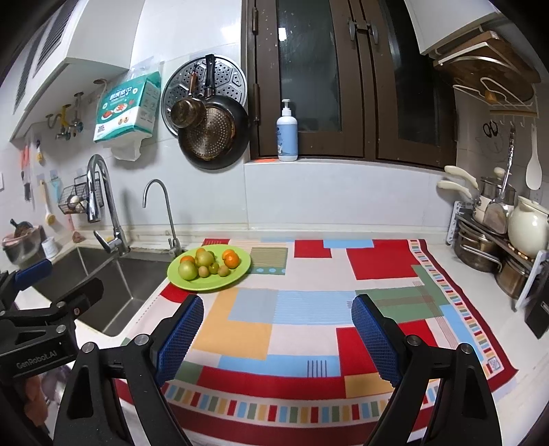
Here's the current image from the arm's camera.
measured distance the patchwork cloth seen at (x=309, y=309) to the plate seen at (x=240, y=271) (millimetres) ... 190
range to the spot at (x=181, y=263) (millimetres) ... 465
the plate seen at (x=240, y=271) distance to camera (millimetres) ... 491
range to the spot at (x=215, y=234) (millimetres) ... 673
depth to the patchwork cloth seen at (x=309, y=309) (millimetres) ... 387
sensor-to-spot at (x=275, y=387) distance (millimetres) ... 239
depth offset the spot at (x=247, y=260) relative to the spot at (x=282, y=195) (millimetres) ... -82
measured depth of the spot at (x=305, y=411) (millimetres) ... 201
